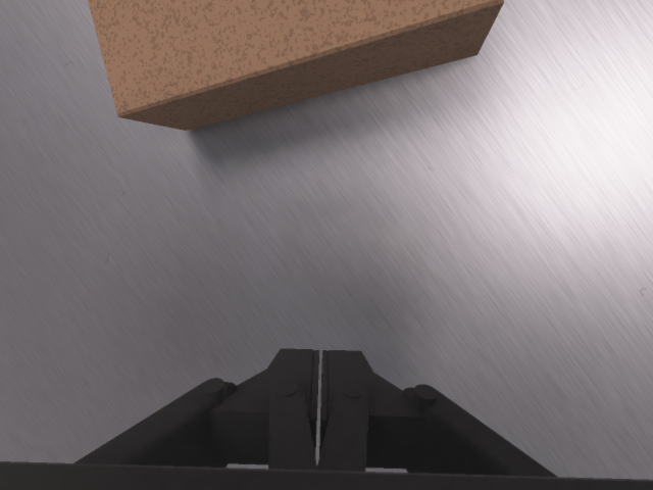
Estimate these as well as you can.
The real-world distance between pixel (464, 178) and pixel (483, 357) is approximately 2.7 in.
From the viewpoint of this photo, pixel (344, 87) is 4.2 in away.
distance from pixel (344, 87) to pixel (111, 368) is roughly 7.6 in
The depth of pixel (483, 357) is 4.6 in.
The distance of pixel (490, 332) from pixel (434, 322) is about 0.8 in.
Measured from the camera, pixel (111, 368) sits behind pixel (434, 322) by 2.2 in.
